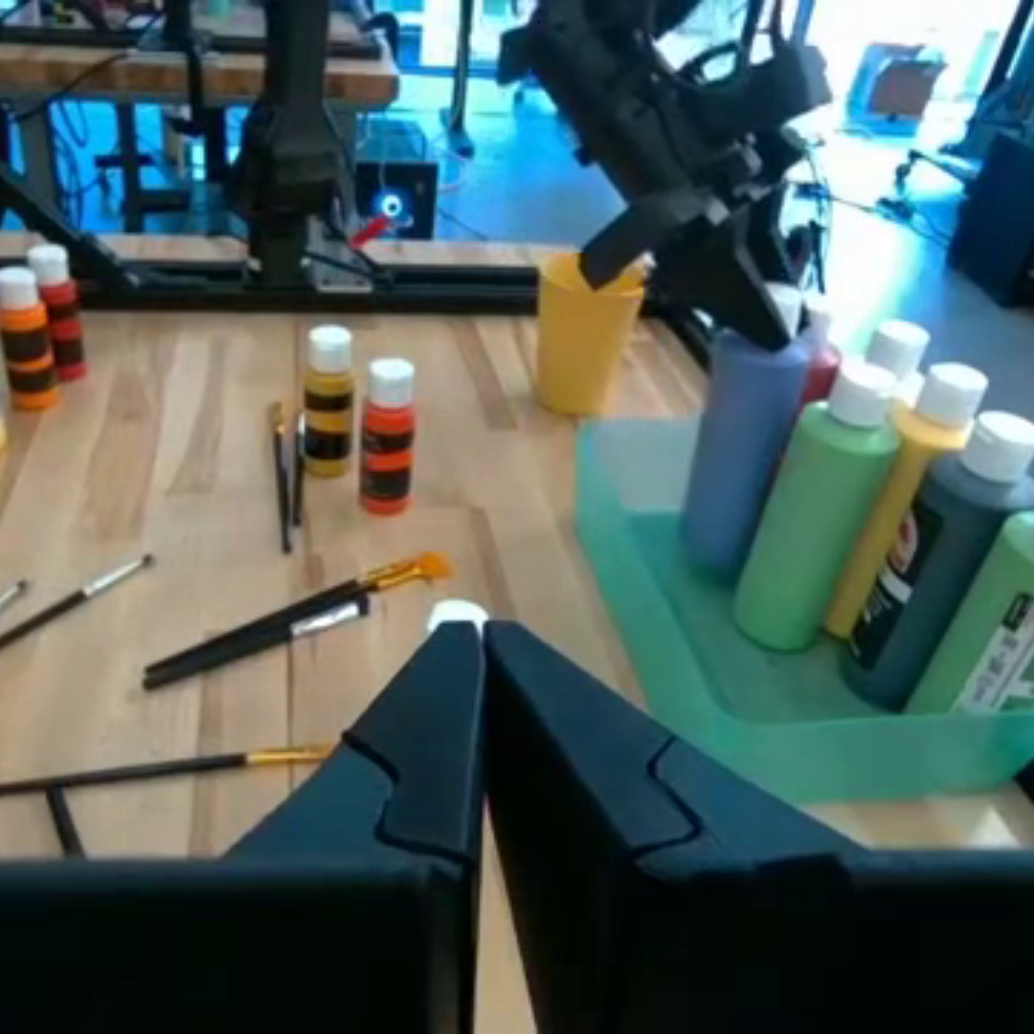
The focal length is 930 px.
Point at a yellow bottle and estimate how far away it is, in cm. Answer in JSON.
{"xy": [934, 426], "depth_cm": 44.7}
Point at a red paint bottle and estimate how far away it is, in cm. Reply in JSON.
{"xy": [386, 478], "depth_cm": 58.2}
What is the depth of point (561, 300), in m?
0.667
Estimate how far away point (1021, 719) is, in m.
0.403
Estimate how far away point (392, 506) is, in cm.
59.6
